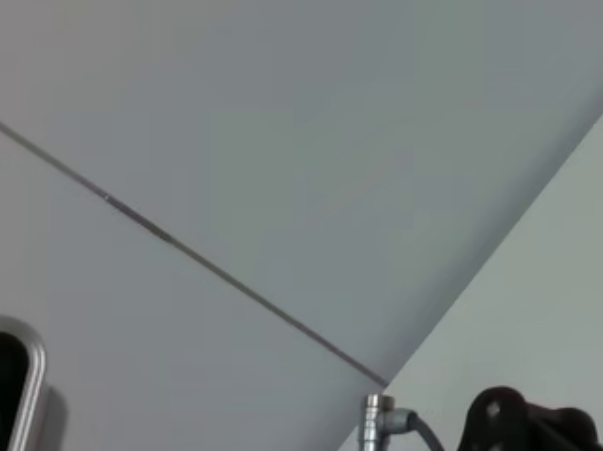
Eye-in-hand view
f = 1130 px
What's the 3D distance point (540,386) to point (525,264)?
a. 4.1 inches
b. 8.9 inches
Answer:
a
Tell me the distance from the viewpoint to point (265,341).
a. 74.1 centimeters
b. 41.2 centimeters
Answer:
a
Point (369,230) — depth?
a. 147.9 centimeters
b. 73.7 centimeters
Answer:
b
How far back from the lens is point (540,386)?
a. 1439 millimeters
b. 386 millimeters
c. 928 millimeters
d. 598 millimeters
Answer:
d
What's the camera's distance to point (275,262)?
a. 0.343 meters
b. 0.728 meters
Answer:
b
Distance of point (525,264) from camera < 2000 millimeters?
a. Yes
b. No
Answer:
a
